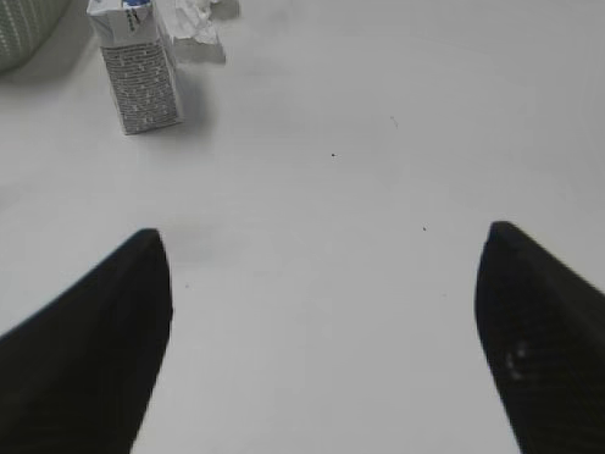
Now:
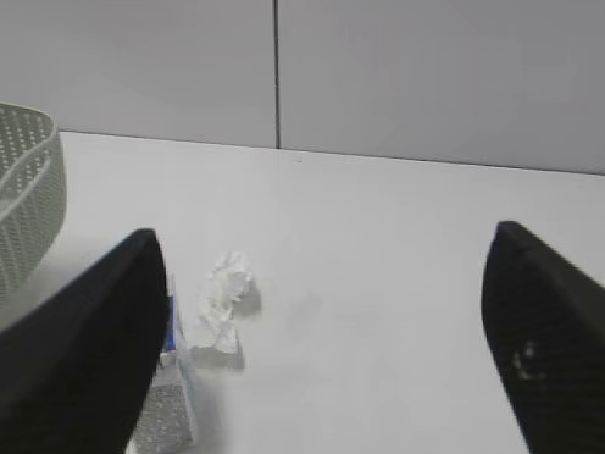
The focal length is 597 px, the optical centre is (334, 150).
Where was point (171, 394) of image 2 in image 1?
[151, 55]
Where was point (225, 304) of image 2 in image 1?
[202, 7]
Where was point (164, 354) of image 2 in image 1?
[139, 7]
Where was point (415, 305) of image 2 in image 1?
[397, 11]
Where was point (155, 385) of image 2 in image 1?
[134, 43]
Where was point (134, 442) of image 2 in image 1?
[119, 115]
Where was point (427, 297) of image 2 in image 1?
[410, 3]
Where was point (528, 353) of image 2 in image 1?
on the gripper
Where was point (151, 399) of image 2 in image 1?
[132, 60]
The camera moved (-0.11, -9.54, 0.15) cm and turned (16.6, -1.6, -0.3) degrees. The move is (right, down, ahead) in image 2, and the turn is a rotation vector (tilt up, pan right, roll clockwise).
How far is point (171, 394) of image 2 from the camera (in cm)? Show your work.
Same point in image 1: (151, 55)
Lens distortion: small
Corrected for the turn = (151, 55) rotated by (-16.6, 1.6, 0.3) degrees = (170, 228)
Shift in y = 228 - 394 = -166 px
Pixels from centre = 228 - 150 = 78 px
Depth = (focal length * move down - pixels from centre * move ahead) / shift = (597 * (-9.54) - 78 * 0.15) / (-166) = (-5695.38 - 11.7) / (-166) = -5707.08 / (-166) = 34.4 cm
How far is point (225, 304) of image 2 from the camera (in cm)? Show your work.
Same point in image 1: (202, 7)
Lens distortion: small
Corrected for the turn = (202, 7) rotated by (-16.6, 1.6, 0.3) degrees = (223, 182)
Shift in y = 182 - 304 = -122 px
Pixels from centre = 182 - 150 = 32 px
Depth = (focal length * move down - pixels from centre * move ahead) / shift = (597 * (-9.54) - 32 * 0.15) / (-122) = (-5695.38 - 4.8) / (-122) = -5700.18 / (-122) = 46.7 cm
